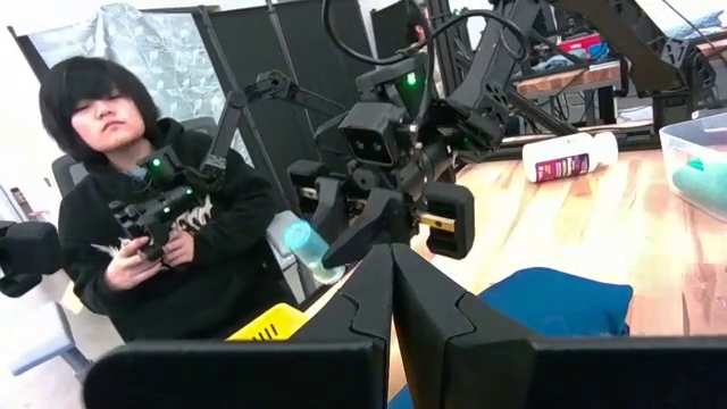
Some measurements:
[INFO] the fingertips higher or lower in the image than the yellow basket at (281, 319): higher
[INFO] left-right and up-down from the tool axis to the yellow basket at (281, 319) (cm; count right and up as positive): (-9.3, -18.8)
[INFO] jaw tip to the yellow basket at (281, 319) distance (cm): 29.9
